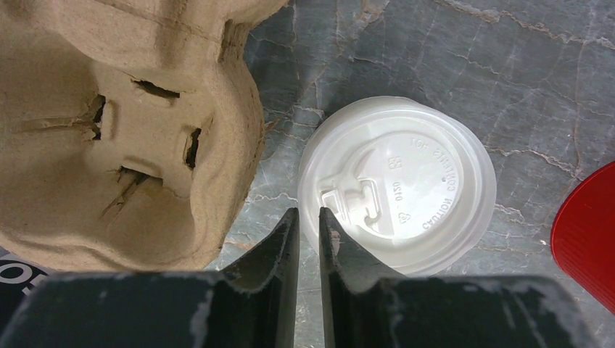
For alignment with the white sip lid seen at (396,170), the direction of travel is right.
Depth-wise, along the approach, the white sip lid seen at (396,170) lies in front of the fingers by 12 mm.
